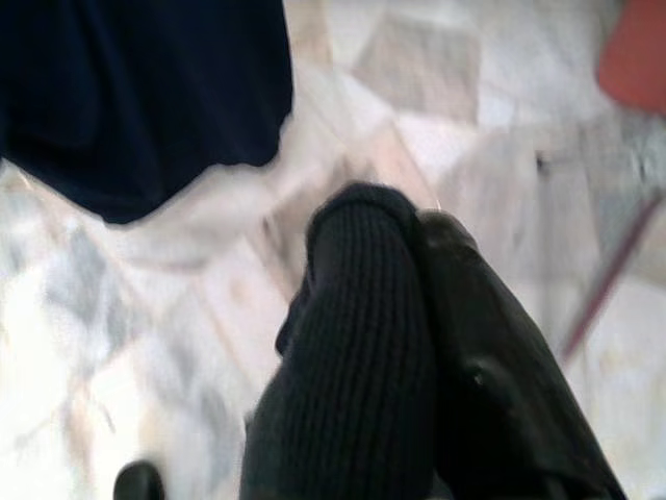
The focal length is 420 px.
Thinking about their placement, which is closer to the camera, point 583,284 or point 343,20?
point 583,284

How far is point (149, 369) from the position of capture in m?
0.700

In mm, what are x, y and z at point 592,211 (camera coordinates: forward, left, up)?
(769, -472, 60)

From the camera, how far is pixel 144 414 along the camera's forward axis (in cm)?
67.5

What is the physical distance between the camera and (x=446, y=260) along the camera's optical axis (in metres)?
0.071

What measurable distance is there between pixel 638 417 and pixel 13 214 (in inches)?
45.71

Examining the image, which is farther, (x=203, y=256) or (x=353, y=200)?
(x=203, y=256)

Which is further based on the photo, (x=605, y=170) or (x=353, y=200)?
(x=605, y=170)

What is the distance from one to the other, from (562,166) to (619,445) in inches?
19.02

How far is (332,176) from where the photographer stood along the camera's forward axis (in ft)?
2.689

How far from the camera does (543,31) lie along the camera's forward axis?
0.915m

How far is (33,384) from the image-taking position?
0.703 m

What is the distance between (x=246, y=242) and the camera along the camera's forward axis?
2.546ft

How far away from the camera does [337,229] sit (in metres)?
0.071

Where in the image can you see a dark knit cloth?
[360, 365]

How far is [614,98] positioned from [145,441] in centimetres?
107.0

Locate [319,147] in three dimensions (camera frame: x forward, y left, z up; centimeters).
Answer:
(84.7, 3.0, 19.6)

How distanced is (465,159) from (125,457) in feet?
2.564
